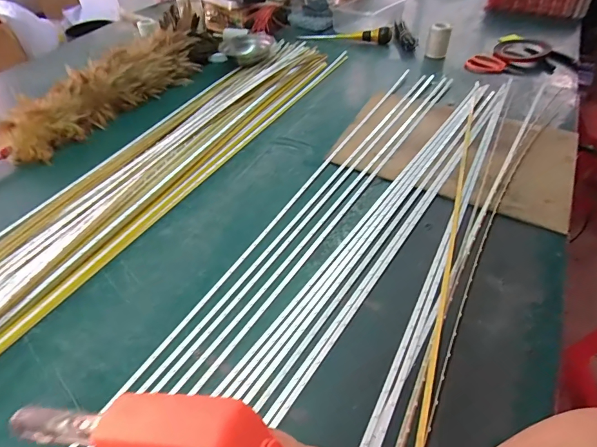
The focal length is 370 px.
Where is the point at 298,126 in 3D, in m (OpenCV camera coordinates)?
(-0.001, -0.182, 0.697)

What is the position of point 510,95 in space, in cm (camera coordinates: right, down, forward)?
(39.9, -24.2, 69.7)

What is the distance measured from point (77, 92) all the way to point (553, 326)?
81.6 cm

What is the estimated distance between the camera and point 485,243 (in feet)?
1.527

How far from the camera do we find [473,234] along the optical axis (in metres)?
0.478

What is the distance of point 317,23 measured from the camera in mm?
1015

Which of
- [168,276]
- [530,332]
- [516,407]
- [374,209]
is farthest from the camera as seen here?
[374,209]

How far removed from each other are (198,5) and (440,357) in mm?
971

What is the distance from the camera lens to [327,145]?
0.637 metres

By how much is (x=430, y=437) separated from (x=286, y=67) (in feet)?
2.423

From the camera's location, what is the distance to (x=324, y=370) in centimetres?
37.4

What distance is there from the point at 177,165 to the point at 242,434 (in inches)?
19.69

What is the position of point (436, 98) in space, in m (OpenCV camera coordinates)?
(0.269, -0.243, 0.722)

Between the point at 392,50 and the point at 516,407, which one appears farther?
the point at 392,50

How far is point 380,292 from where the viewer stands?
42.9 centimetres

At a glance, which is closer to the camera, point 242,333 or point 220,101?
point 242,333

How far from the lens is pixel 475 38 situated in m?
1.073

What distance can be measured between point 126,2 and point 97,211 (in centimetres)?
221.0

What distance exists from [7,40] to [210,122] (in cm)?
224.7

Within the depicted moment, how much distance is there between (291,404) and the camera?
1.147 feet

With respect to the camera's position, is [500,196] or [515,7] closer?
[500,196]

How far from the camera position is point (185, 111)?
72.8 centimetres

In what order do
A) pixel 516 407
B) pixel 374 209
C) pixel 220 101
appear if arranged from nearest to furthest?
1. pixel 516 407
2. pixel 374 209
3. pixel 220 101
